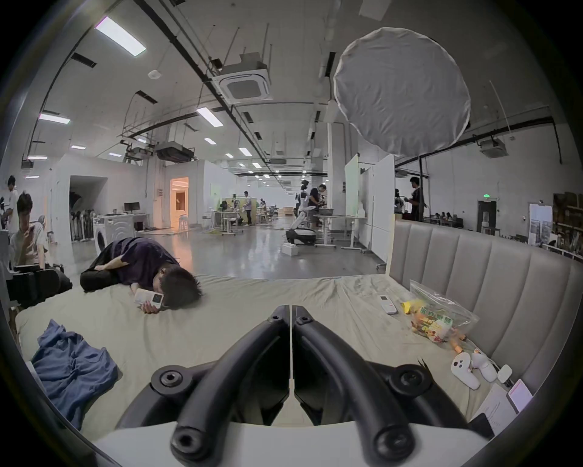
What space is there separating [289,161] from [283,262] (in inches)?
228.67

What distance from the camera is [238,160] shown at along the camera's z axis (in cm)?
727.9

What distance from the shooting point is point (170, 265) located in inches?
27.50

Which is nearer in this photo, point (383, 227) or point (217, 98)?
point (383, 227)

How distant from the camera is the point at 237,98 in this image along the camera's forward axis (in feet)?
9.242

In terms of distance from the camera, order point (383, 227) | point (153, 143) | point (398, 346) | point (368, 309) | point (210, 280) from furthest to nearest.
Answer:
point (153, 143)
point (383, 227)
point (210, 280)
point (368, 309)
point (398, 346)

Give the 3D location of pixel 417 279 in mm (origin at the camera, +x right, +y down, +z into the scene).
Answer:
(604, 221, 666)

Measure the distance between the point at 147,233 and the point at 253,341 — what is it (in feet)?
24.697

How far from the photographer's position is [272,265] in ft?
8.950

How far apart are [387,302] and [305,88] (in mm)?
6187

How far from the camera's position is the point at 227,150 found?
23.196ft

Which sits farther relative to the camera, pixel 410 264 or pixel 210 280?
pixel 210 280

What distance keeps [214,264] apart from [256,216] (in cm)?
435.9

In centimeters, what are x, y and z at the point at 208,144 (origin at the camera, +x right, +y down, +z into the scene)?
(-374.5, -398.3, 652.2)

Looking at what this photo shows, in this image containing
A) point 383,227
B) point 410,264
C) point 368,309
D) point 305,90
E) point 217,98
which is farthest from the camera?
point 305,90

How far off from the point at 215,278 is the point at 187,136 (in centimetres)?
766.1

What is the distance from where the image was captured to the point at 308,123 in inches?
243.87

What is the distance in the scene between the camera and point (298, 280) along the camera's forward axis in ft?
3.153

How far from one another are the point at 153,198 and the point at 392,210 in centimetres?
814.2

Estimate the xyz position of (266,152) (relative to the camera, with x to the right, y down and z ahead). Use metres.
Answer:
(-1.191, -3.834, 7.509)

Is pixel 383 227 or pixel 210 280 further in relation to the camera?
pixel 383 227

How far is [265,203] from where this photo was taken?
7010 millimetres

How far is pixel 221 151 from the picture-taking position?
7022mm
